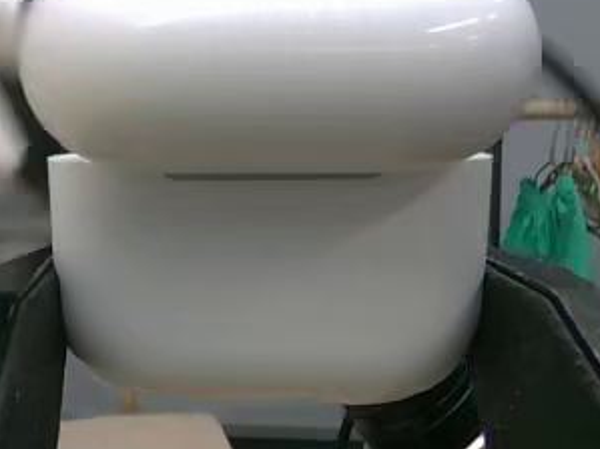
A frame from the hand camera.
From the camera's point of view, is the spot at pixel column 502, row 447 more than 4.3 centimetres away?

Yes

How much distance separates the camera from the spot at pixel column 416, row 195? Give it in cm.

8.8 centimetres

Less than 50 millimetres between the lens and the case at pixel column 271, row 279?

No

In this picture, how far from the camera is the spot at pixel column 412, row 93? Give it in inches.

2.9 inches

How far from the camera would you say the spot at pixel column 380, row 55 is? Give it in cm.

7.3 centimetres

